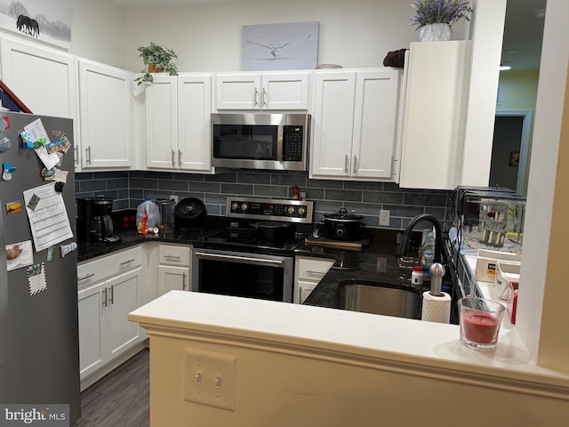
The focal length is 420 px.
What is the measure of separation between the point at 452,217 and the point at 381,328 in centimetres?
201

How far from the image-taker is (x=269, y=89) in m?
3.03

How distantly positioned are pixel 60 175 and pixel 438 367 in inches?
77.6

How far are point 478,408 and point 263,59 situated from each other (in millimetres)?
3031

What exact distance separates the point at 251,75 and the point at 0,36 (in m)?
1.51

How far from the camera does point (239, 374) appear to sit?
87 cm

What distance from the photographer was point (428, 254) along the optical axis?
221 centimetres

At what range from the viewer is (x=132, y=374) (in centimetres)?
291

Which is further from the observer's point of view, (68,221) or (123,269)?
(123,269)

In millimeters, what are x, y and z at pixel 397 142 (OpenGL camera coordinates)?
(763, 476, -2838)

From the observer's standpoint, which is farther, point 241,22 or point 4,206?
point 241,22

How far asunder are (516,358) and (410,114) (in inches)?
84.4

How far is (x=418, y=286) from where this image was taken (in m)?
1.96

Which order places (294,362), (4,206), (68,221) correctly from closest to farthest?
(294,362)
(4,206)
(68,221)

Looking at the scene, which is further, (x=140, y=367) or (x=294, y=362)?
(x=140, y=367)

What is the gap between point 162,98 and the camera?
10.7ft

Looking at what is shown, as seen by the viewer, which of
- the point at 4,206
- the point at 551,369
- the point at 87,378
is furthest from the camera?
the point at 87,378

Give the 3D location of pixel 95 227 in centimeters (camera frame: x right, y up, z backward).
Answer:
(-127, -9, -282)

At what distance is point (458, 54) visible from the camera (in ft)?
8.27

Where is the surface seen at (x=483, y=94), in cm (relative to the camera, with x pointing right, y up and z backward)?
(113, 67, -239)

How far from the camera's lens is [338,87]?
2896mm

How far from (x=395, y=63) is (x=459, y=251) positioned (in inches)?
57.9

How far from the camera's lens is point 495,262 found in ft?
4.88
